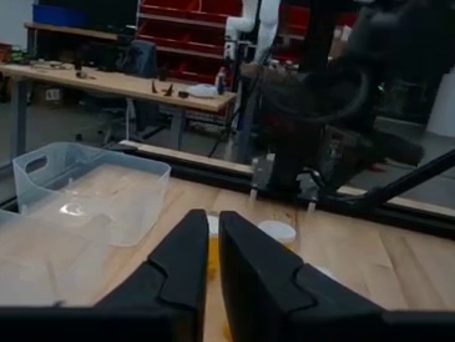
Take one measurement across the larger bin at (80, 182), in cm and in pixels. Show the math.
Real size: about 21.0 cm
Edges: (15, 176), (160, 209)
Apparent size = sqrt((160 - 15)^2 + (209 - 176)^2) = 149 px
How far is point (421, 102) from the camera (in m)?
4.576
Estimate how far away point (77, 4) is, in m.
4.540
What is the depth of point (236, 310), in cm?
8.6
